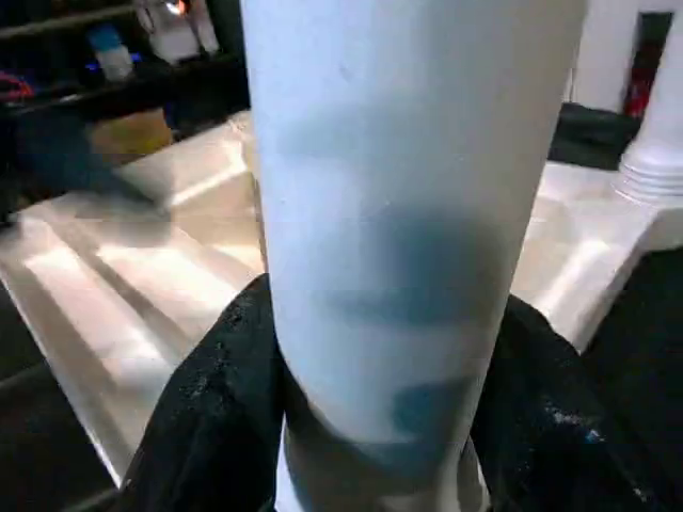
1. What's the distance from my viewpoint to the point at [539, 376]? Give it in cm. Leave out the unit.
7
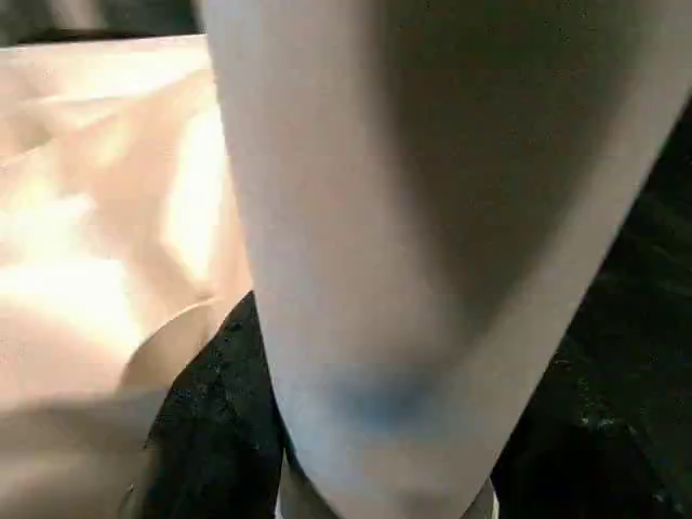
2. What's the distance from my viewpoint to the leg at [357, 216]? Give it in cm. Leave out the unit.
5
